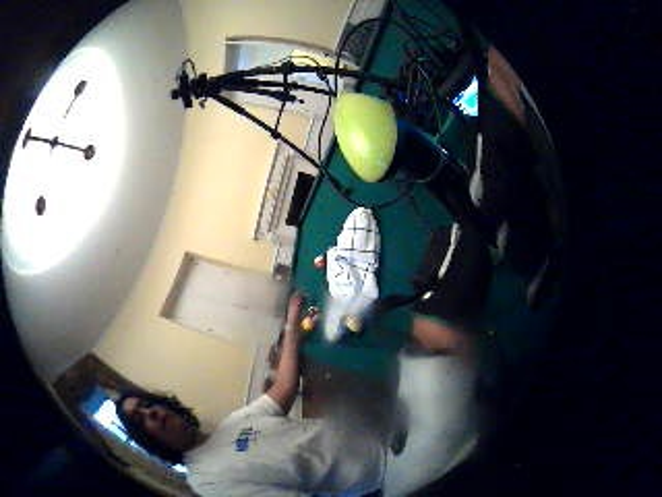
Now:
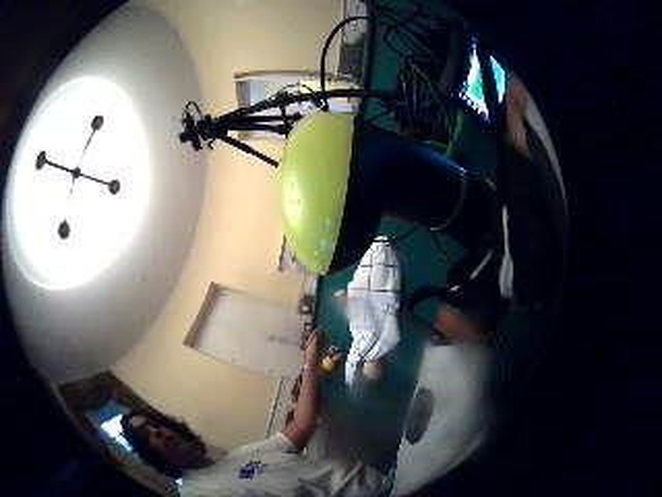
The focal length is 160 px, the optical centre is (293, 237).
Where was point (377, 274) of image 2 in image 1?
[360, 237]
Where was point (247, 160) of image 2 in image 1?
[232, 123]
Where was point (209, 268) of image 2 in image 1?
[183, 236]
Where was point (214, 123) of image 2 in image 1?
[208, 82]
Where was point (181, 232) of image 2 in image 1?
[154, 200]
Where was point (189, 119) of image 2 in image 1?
[184, 76]
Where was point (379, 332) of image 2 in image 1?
[360, 288]
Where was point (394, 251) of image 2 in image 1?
[375, 218]
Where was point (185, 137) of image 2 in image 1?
[176, 94]
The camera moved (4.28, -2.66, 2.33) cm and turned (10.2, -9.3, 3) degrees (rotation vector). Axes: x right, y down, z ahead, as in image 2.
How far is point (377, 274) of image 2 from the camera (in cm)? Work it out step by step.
Same point in image 1: (360, 237)
Lens distortion: too large to triangulate
Estimated depth ~ 31.9 cm
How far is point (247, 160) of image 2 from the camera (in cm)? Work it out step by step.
Same point in image 1: (232, 123)
Lens distortion: too large to triangulate
Estimated depth ~ 335.2 cm
